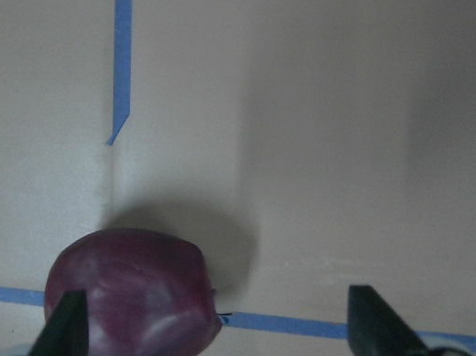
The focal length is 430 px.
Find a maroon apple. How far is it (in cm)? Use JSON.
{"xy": [143, 278], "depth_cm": 19.8}
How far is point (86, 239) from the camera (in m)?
0.216
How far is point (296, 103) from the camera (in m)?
0.231
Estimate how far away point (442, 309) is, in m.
0.232
